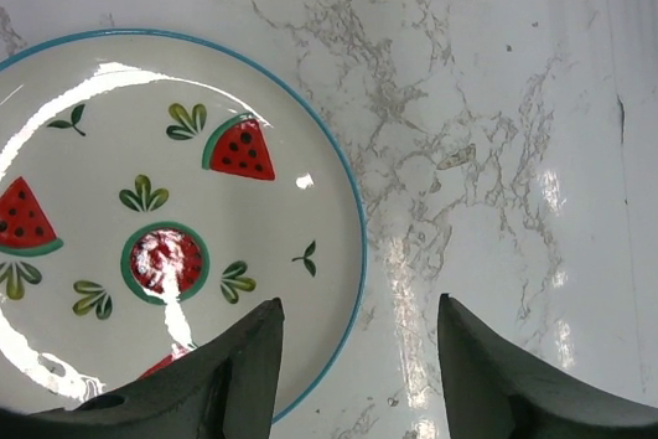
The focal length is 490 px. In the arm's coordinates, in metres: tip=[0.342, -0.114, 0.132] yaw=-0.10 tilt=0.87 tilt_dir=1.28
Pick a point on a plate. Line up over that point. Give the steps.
Plate: pixel (154, 190)
Where the gripper would land: (312, 277)
Gap right in the picture ≈ -0.080 m
Gap up in the picture ≈ 0.046 m
Picture right, in the arm's axes = (cos(yaw), sin(yaw)) = (cos(-0.10), sin(-0.10)) = (0.995, -0.100)
Picture up, in the arm's axes = (-sin(yaw), cos(yaw)) = (0.100, 0.995)
Move = gap right · picture right + gap up · picture up = -0.080 · (0.995, -0.100) + 0.046 · (0.100, 0.995) = (-0.075, 0.054) m
Goal = tip + move = (0.342, -0.114) + (-0.075, 0.054) = (0.267, -0.060) m
Length of the move = √((-0.075)² + 0.054²) = 0.092 m
Lined up to begin with (within 0.02 m)? 0.092 ≥ 0.02, so no
